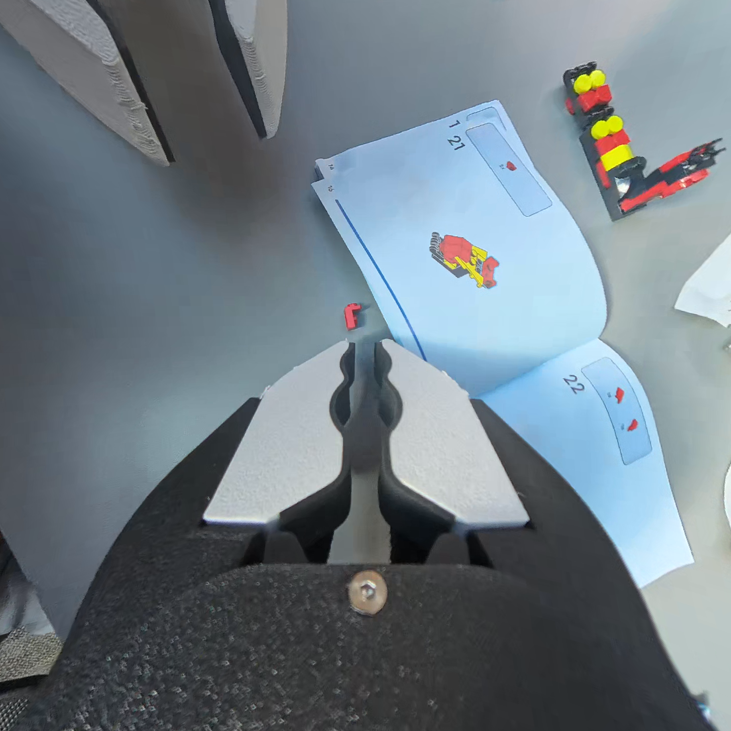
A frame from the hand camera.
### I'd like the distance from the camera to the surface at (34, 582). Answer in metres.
0.136m

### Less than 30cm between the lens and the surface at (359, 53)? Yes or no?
Yes

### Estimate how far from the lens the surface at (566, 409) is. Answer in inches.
6.1in

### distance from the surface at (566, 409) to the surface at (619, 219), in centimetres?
10.9cm

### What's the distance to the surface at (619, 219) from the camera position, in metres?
0.173m

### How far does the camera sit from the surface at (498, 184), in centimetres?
15.4cm

